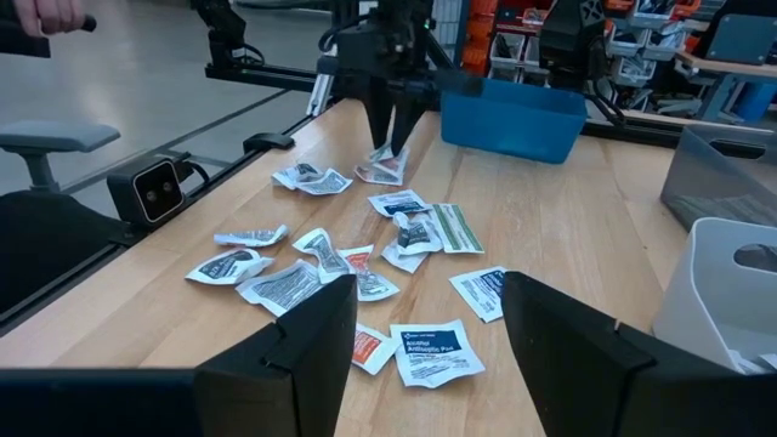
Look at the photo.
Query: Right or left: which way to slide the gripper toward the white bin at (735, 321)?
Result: That's right.
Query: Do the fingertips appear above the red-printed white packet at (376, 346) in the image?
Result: Yes.
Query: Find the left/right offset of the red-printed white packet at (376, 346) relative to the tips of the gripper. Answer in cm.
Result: I'd say 1.9 cm left.
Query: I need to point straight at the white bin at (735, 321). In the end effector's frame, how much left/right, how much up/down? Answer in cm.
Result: Move the gripper 23.4 cm right and 11.0 cm down.
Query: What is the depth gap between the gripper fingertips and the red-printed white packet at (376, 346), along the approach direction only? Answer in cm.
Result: That'd be 10.7 cm.
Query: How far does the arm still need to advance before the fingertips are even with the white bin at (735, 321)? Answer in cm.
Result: I'd say 13.9 cm.
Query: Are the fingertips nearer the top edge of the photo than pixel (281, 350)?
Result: Yes.
